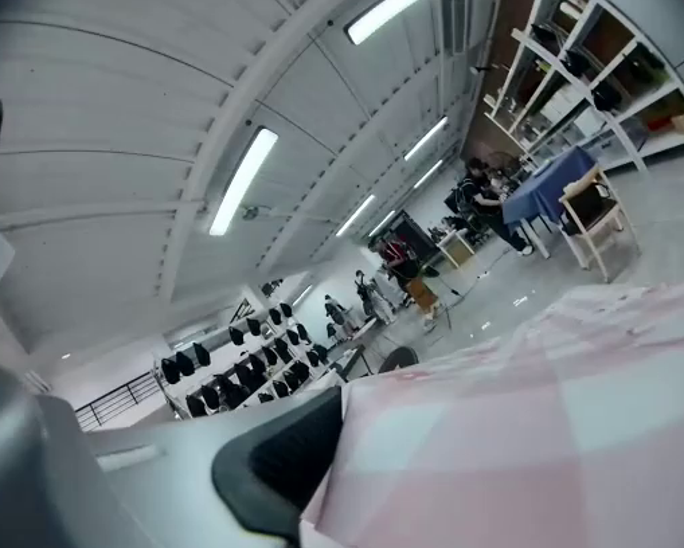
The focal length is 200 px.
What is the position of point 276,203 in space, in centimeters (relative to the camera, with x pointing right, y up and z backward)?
(-96.7, 104.6, -287.0)

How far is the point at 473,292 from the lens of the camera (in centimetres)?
262.8

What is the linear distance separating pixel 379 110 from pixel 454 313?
3.11m

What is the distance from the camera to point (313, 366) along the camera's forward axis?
2.71 meters

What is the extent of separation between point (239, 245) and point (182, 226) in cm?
126.8

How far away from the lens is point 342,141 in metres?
2.71

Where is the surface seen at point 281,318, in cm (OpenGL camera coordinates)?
(-91.1, -66.7, -293.0)

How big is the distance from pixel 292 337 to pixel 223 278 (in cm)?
164.8

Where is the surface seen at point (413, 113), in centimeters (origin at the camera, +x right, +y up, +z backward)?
(126.8, 295.5, -310.0)

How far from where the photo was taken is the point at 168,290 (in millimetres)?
2118

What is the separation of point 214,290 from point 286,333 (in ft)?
4.66

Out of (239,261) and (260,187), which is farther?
(239,261)

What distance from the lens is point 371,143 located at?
3.16 meters

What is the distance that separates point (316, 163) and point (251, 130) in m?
1.21

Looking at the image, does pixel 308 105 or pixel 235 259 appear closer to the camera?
pixel 308 105

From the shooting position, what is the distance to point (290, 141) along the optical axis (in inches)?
83.11

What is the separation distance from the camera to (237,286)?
3.36 m

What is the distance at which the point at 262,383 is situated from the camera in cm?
211.6

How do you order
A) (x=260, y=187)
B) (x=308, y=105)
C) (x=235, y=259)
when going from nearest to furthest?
(x=308, y=105)
(x=260, y=187)
(x=235, y=259)

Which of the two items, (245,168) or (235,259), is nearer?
(245,168)

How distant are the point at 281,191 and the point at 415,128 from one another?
3126 mm

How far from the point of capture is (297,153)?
234.8cm

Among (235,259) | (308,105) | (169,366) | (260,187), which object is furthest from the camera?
(235,259)
